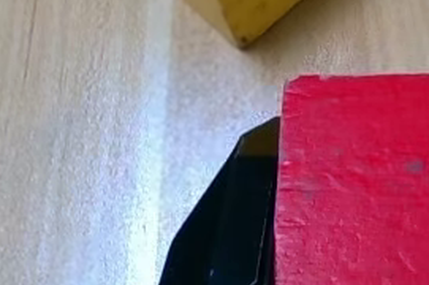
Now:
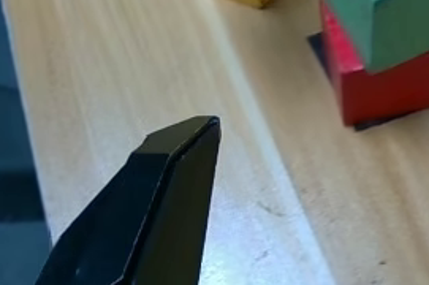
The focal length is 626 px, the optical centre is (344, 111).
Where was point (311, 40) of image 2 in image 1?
hidden
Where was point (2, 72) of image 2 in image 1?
out of view
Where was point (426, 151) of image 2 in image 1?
out of view
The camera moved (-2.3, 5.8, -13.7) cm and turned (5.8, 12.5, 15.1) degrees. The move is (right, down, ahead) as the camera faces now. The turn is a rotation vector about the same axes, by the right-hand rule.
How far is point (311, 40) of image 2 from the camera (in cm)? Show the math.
Match in image 1: hidden, so can't triangulate
Depth ~ 27.7 cm
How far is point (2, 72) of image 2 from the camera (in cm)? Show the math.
Match in image 1: out of view, so can't triangulate
Depth ~ 115.6 cm
